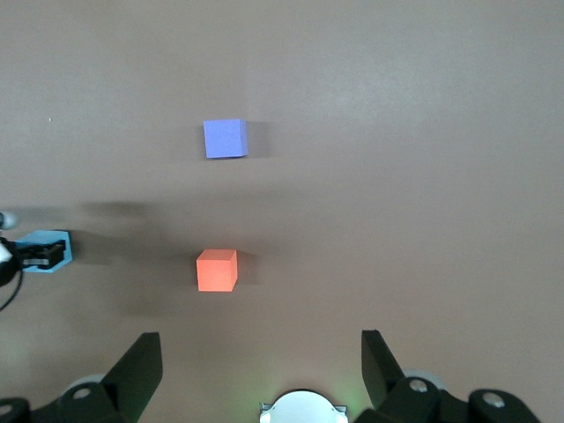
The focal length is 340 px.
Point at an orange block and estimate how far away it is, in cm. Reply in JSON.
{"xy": [216, 264], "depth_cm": 61.5}
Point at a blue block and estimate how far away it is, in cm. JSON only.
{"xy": [226, 136], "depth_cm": 55.9}
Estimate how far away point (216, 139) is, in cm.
56.2
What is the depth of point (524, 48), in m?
0.55
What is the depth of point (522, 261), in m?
0.63
